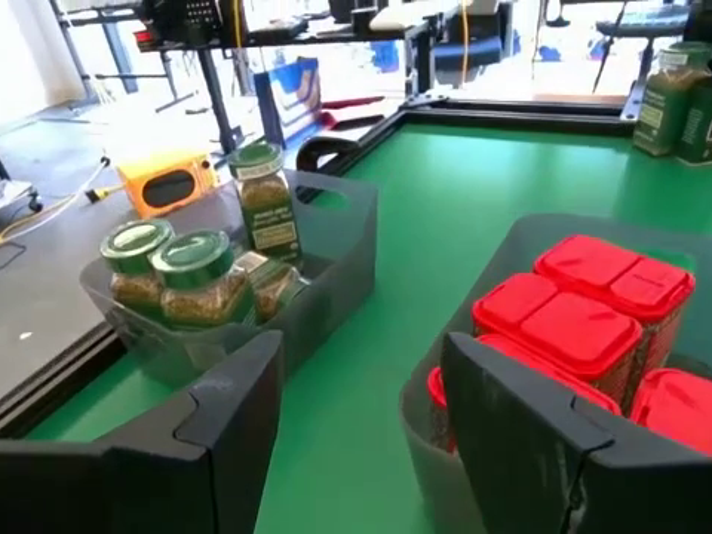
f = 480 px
If I'm looking through this camera, how far away is pixel x=212, y=162?
A. 5.63 m B. 3.10 m
Answer:
B
From where the camera sits, does pixel x=373, y=199 lie nearer than pixel x=132, y=284?
A. Yes B. No
Answer:
B
Say which is more distant from the camera: pixel x=463, y=416 or pixel x=350, y=55.
A. pixel x=350, y=55 B. pixel x=463, y=416
Answer:
A
Depth estimate for pixel x=150, y=97, please.
A. 4.35 m B. 9.02 m C. 1.01 m D. 2.10 m
Answer:
A
If I drew a straight line from pixel x=150, y=97 to pixel x=350, y=55, how long would it be?
A. 2.09 m B. 3.96 m
Answer:
A
how far apart pixel x=132, y=284 and pixel x=212, y=162
A. 3.00 m B. 2.03 m C. 4.43 m
Answer:
A
Work out how far pixel x=63, y=178 is from the camera's viewpoint.
A. 1.00 m B. 3.33 m C. 1.82 m
Answer:
B
